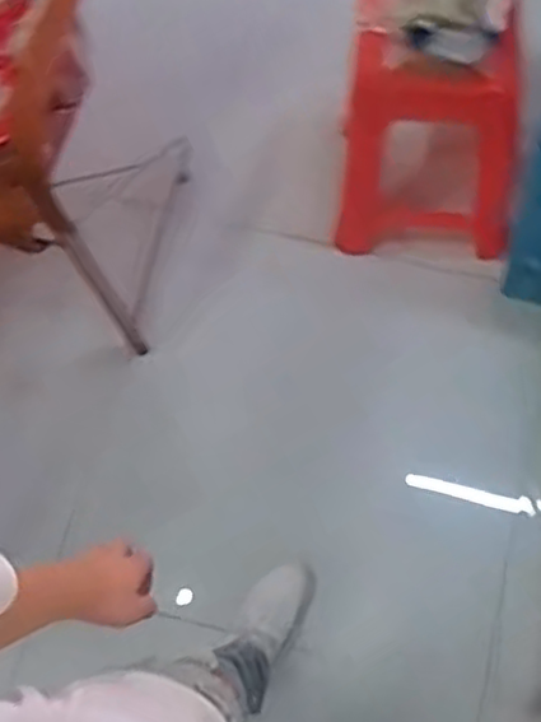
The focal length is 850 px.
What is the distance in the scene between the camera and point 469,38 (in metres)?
1.270

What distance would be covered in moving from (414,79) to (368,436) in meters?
0.708

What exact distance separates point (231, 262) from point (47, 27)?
628mm

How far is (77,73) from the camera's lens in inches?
51.27

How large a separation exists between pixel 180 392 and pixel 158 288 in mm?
213

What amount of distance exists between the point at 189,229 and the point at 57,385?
1.327 feet

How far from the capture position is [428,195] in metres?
1.930

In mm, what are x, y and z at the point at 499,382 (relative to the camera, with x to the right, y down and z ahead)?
(465, 45, 1687)

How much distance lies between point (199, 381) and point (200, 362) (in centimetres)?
3.9

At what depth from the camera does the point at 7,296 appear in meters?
1.781

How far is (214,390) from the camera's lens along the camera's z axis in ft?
5.830

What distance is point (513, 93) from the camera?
57.22 inches

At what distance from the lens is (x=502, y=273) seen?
5.457ft

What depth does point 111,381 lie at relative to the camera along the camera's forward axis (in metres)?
1.758

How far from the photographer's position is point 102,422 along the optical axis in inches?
68.92

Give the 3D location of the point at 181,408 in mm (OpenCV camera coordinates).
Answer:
(-177, 101, 1775)

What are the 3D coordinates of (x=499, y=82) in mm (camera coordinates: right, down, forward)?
(385, -460, 1436)
